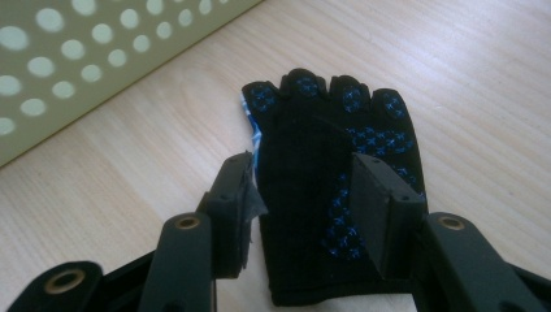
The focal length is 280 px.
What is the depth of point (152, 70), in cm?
17.0
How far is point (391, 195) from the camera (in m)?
0.072
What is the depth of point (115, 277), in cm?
6.0
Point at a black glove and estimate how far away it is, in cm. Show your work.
Pixel: (319, 125)
Edge pixels: (327, 91), (353, 294)
Size in the image = √((353 - 327)² + (294 - 91)²) = 205 px
Physical size ≈ 10.4 cm
Distance from the camera = focal length · physical size / size in the image = 280 · 10.4 / 205 = 14.2 cm
